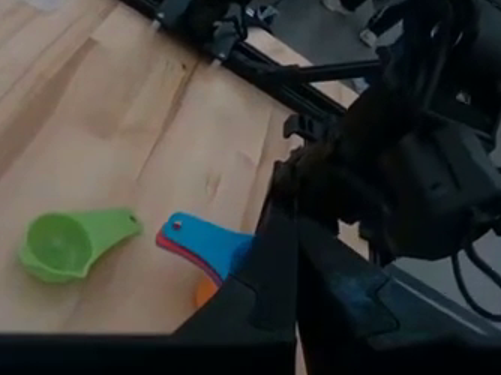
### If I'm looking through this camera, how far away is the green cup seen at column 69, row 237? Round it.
17 inches

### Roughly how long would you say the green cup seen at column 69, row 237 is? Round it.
3 inches

